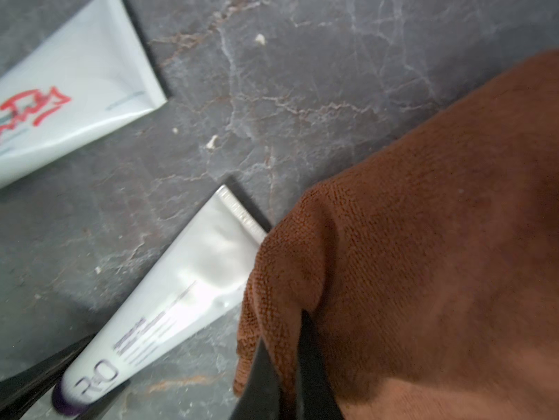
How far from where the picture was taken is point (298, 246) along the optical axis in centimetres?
9.0

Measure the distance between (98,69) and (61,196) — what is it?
7.9 centimetres

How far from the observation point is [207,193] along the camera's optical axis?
0.123 metres

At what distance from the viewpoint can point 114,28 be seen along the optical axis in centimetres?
10.5

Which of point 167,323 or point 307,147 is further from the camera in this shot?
point 167,323

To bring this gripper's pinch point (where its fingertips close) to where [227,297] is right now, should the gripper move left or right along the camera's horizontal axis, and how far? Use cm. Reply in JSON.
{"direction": "left", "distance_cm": 3.1}

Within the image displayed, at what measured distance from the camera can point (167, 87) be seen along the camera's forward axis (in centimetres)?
11.3

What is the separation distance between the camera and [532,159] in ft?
0.277

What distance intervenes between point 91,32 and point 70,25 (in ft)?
0.034

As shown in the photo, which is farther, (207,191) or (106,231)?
(106,231)

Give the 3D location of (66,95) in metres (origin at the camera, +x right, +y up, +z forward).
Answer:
(-0.100, 0.050, 0.112)

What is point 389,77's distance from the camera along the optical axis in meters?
0.093

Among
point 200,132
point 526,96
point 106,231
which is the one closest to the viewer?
point 526,96

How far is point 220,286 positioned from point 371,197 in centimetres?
9.0

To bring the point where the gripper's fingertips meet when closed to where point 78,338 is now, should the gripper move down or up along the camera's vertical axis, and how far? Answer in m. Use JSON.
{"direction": "down", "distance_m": 0.037}

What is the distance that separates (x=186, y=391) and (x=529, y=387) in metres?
0.189

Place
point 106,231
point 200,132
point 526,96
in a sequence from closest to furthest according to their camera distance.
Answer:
point 526,96 → point 200,132 → point 106,231

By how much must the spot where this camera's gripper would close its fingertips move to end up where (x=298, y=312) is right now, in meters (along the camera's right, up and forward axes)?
(0.004, 0.016, -0.015)

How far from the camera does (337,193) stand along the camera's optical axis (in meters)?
0.096

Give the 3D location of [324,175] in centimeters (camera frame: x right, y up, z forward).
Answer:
(2.1, 1.5, 10.8)

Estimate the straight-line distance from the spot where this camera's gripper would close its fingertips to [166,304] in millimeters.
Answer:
76

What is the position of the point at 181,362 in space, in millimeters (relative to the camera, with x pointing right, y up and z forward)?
(-64, -94, 159)

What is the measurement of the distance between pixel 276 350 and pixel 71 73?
0.467 feet

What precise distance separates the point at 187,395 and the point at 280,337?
0.141 meters

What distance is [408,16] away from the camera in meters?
0.086

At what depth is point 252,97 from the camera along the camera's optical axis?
0.348ft
